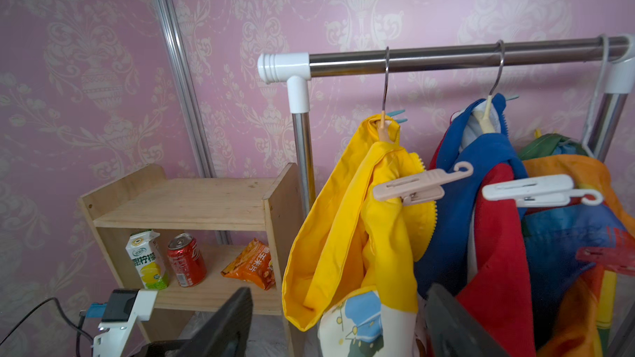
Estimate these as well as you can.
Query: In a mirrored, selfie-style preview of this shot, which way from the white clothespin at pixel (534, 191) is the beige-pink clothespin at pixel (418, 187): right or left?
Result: right
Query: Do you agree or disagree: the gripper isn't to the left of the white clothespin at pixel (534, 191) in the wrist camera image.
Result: disagree
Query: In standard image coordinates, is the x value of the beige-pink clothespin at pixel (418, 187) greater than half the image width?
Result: yes
